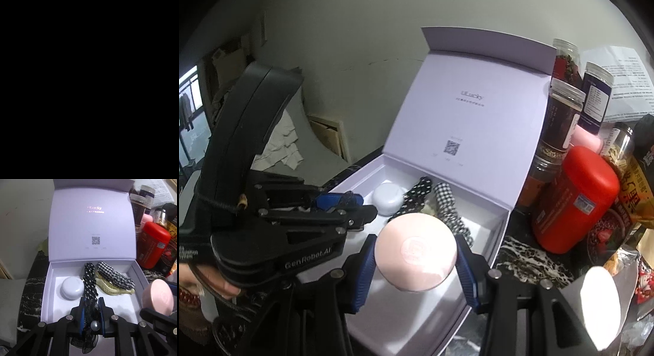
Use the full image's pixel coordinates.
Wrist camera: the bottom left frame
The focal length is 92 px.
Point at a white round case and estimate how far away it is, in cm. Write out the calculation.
Location: (72, 288)
Edges: (69, 300), (75, 276)
Span in pixels = sqrt((75 - 69)^2 + (300 - 276)^2) = 25 px
Physical span ≈ 5.4 cm
Distance = focal length * physical span / span in pixels = 92 * 5.4 / 25 = 19.9 cm
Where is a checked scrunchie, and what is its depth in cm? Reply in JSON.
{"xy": [114, 274], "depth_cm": 19.4}
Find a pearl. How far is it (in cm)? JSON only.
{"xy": [95, 326], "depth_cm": 8.2}
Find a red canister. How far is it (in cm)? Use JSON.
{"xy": [152, 245], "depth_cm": 22.3}
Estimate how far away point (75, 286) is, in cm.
18.8
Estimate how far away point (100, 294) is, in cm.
21.8
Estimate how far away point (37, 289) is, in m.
0.213
